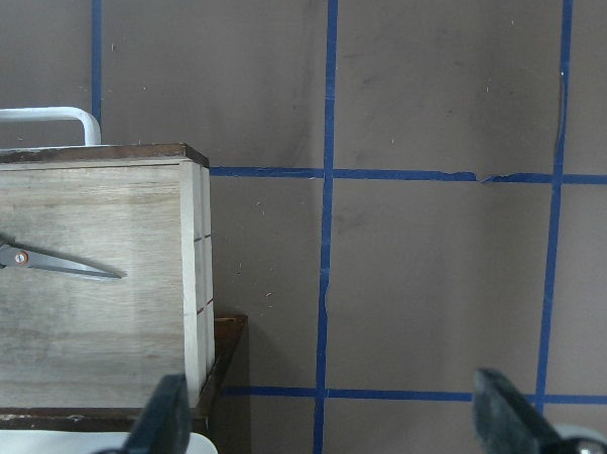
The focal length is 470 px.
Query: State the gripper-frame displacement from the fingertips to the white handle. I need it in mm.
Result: left 232, then up 111, then forward 199
